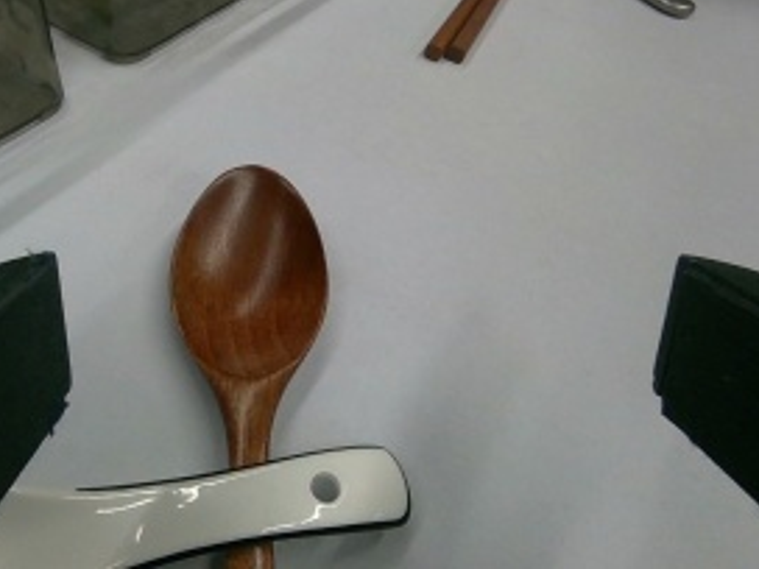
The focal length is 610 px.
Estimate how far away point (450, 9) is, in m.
0.299
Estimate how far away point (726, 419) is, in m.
0.075
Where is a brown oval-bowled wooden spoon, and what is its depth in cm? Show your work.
Position in the image: (249, 277)
Opposite edges: (182, 331), (325, 295)
Size in the image = sqrt((325 - 182)^2 + (331 - 295)^2) = 147 px
Physical size ≈ 3.9 cm
Distance = focal length * physical size / size in the image = 610 * 3.9 / 147 = 16.2 cm
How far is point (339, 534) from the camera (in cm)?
12.3
